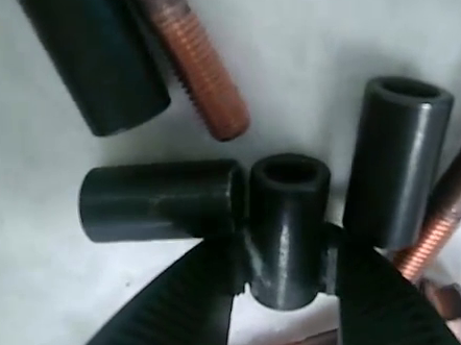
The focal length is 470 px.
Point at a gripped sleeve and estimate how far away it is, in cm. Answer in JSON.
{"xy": [288, 220], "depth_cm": 10.9}
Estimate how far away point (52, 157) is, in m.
0.12
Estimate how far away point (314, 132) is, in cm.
11.0
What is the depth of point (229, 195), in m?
0.11
